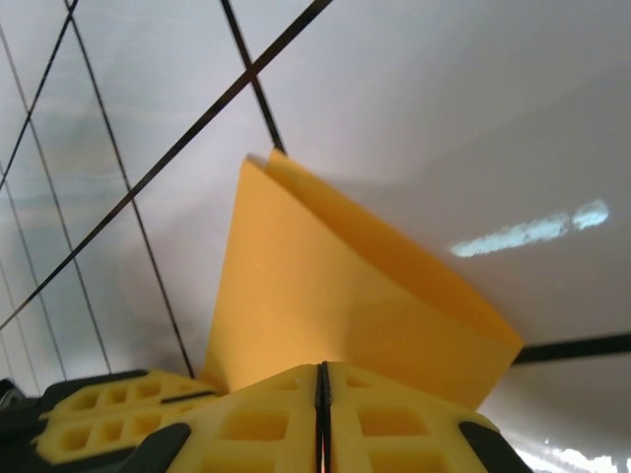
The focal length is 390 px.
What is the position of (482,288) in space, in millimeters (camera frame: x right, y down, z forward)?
(39, 11, 89)

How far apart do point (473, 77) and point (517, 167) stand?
0.070ft

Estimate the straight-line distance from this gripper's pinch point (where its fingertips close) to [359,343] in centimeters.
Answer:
2.5

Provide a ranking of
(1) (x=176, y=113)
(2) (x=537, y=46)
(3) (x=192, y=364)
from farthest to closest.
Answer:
1. (3) (x=192, y=364)
2. (1) (x=176, y=113)
3. (2) (x=537, y=46)

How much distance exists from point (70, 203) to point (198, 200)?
0.137 metres

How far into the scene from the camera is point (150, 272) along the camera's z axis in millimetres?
190

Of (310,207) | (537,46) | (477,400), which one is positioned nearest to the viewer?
(537,46)

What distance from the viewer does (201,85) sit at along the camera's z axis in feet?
0.461

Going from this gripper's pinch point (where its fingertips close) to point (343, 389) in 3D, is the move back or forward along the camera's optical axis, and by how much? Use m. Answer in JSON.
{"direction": "back", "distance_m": 0.018}

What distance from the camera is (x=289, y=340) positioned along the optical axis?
0.134 m

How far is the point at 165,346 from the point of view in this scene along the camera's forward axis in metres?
0.193

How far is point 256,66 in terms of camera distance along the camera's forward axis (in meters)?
0.122

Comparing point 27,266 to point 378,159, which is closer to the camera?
point 378,159

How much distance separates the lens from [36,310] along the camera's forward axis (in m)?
0.330

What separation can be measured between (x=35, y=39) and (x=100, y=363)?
20.4 centimetres

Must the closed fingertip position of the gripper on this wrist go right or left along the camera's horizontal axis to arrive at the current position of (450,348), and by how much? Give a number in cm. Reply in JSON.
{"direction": "right", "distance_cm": 3.1}

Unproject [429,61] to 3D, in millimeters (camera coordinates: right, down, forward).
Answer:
(26, -41, 88)

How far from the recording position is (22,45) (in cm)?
24.5

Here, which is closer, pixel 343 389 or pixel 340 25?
pixel 343 389

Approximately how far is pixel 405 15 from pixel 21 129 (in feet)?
0.973

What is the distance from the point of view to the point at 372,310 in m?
0.110

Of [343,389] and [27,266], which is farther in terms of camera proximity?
[27,266]

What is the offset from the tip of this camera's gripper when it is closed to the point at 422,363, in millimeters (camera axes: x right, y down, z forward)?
(26, -2, 10)

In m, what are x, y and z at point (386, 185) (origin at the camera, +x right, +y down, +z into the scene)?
(0.018, -0.014, 0.100)

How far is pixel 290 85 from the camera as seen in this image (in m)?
0.115

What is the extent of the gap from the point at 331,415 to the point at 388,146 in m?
0.064

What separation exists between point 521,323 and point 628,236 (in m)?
0.027
